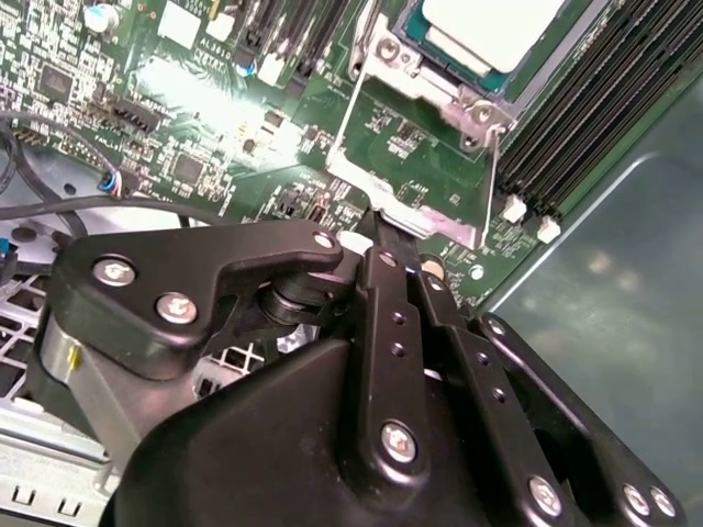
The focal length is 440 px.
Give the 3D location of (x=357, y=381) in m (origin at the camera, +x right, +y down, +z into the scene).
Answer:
(0.001, 0.020, 0.073)

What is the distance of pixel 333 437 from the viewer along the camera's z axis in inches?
2.64

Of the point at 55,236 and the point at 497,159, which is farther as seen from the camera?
the point at 55,236

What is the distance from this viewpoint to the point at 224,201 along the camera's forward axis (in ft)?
0.663

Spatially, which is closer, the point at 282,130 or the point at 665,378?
the point at 665,378

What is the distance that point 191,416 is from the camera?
0.060 m

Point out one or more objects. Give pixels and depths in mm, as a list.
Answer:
- cpu cover (423,68): 167 mm
- locking lever (409,215): 158 mm

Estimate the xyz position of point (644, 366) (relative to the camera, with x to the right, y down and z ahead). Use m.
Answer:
(0.100, 0.036, 0.147)

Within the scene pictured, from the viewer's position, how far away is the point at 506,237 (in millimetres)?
214

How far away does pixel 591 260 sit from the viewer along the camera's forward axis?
185 millimetres

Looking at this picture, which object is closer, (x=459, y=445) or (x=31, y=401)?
(x=459, y=445)

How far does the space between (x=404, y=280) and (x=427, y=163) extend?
0.093m

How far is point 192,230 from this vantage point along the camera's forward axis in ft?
0.300

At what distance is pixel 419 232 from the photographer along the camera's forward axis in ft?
0.516

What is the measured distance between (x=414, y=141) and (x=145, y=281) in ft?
0.464

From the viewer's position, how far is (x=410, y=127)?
0.183m

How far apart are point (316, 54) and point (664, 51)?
134mm

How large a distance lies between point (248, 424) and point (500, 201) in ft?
0.502
